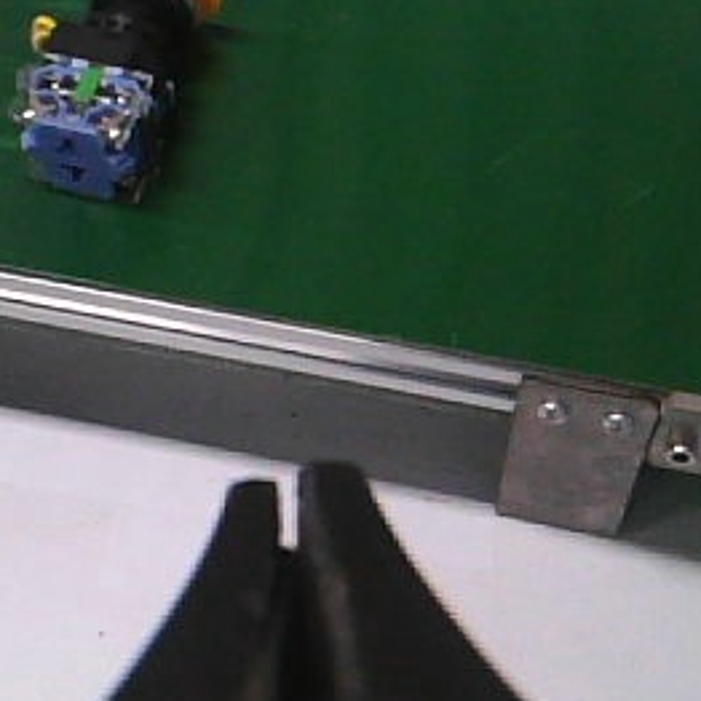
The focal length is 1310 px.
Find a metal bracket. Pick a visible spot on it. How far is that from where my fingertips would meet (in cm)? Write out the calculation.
Where the fingertips would meet: pixel (316, 576), depth: about 11.7 cm
Metal bracket: pixel (579, 434), depth: about 32.5 cm
Ahead = object depth - fingertip depth = 32.5 - 11.7 = 20.8 cm
Right of the fingertips: about 7.0 cm
Down from the fingertips: about 2.2 cm
Straight-line distance = sqrt(ahead^2 + right^2 + down^2) = sqrt(20.8^2 + 7.0^2 + 2.2^2) = 22.1 cm
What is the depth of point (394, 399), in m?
0.336
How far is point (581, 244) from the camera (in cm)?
34.1
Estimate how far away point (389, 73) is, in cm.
38.0
